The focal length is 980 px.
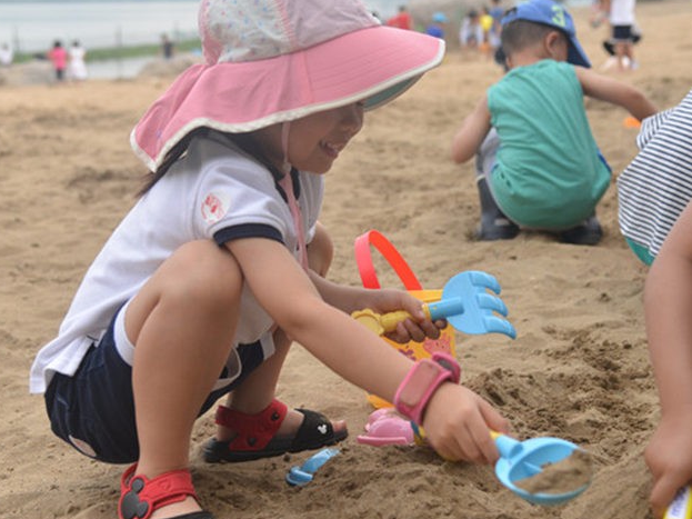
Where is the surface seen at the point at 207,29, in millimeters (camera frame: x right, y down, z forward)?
(-258, -427, 1801)

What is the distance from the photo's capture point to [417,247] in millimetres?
3941

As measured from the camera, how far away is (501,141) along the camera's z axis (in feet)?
12.9

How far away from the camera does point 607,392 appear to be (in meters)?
2.33

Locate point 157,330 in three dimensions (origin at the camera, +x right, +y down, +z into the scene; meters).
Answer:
(-0.32, 0.12, 1.67)

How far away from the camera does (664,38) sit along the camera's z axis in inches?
628

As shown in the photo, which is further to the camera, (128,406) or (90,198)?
(90,198)

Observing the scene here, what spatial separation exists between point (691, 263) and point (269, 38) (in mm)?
827

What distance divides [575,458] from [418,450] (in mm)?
743

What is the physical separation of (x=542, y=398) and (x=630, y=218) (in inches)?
24.2

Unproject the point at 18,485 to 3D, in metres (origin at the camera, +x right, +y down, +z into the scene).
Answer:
(-0.70, 0.48, 2.12)

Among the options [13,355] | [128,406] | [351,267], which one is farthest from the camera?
[351,267]

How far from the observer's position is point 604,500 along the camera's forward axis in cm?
167

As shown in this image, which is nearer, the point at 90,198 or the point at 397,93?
the point at 397,93

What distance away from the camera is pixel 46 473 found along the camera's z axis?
2.18 metres

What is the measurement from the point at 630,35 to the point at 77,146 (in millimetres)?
6721

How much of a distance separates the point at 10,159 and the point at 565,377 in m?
4.99

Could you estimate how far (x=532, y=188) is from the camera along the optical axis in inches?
146

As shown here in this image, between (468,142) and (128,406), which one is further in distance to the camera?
(468,142)

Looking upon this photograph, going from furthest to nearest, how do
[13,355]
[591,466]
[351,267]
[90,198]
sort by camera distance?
1. [90,198]
2. [351,267]
3. [13,355]
4. [591,466]

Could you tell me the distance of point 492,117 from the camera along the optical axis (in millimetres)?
3951

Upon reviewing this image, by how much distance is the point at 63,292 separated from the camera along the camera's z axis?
12.1 ft

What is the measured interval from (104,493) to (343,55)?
1006mm
